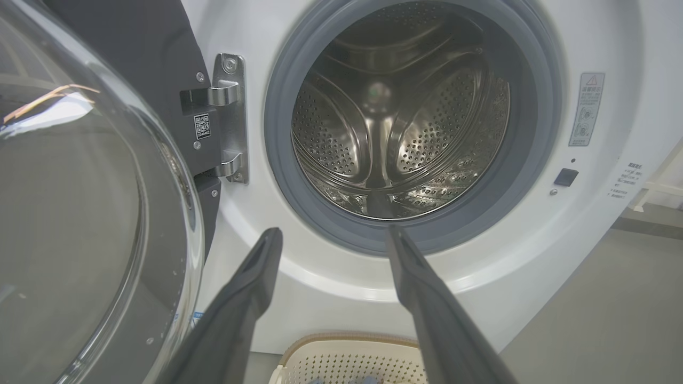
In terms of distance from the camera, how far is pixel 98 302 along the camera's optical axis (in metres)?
0.18

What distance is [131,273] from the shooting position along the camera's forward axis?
19.4 cm

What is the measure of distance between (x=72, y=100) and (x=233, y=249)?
10.14 inches

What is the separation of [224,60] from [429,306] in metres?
0.27

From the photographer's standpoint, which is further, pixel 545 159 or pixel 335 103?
pixel 335 103

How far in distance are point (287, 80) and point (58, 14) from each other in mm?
167

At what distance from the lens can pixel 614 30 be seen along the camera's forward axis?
0.761ft

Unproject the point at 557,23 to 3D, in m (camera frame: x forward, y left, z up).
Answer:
(0.234, -0.204, 0.151)

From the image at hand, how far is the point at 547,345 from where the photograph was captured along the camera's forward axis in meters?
0.61

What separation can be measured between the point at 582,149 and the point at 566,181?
4.2 centimetres

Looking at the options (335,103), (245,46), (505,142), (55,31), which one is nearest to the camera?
(55,31)

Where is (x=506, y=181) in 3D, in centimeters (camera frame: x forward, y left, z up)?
(33.1, -21.3, 0.4)

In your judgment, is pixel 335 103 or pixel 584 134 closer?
pixel 584 134

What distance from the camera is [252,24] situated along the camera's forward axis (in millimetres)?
237

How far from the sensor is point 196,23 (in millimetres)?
222

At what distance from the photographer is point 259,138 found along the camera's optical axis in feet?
0.95

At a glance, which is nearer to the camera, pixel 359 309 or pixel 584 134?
pixel 584 134

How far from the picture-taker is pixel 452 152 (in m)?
0.64

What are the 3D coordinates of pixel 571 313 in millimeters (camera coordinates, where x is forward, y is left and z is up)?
(715, -657, -362)

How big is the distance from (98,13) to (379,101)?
52.9 centimetres

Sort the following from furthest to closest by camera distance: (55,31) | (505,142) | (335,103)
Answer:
(335,103) > (505,142) > (55,31)

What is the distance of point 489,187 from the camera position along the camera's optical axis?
35.3 cm

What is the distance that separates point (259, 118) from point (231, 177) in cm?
7.9
